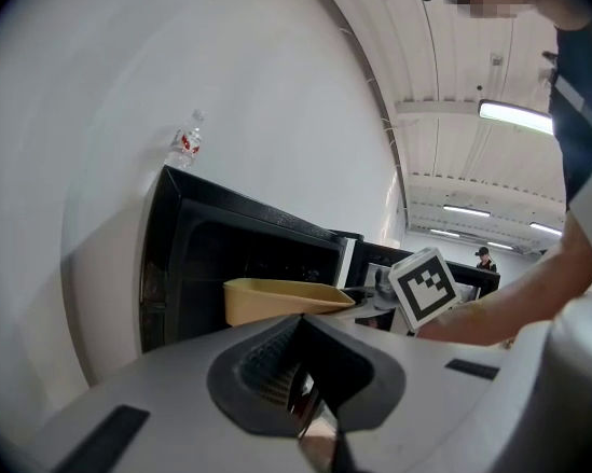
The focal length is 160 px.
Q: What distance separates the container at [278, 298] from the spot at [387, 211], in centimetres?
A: 298.0 centimetres.
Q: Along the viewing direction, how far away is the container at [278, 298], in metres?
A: 0.174 metres.
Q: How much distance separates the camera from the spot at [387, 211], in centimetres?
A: 261.7 centimetres.
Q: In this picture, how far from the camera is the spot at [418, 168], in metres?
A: 2.707 metres.
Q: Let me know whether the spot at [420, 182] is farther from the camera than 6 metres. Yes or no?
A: No.
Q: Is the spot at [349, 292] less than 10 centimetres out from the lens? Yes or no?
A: No.
